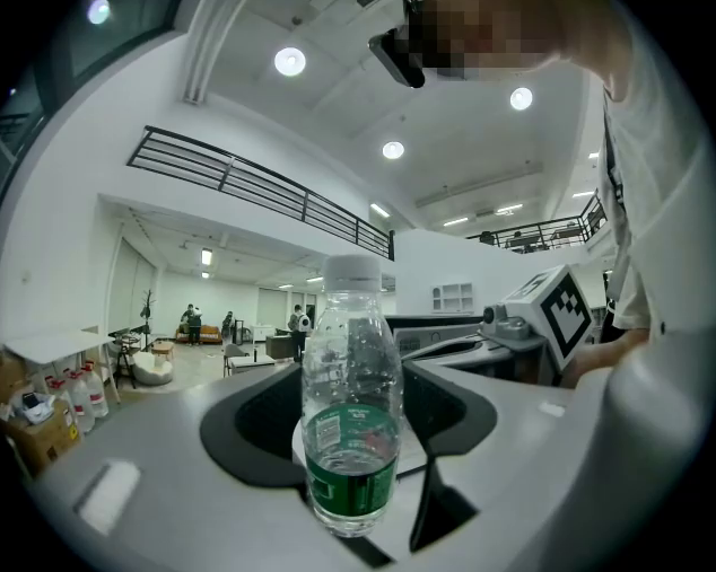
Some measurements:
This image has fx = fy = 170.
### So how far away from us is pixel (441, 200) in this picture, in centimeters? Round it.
about 592 cm

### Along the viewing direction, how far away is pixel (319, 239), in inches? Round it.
about 122 in

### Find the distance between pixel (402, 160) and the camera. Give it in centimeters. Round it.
about 442 cm

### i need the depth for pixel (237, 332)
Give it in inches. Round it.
about 213 in

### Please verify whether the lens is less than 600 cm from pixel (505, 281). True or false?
true

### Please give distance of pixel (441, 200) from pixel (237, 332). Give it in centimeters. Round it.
about 931 cm

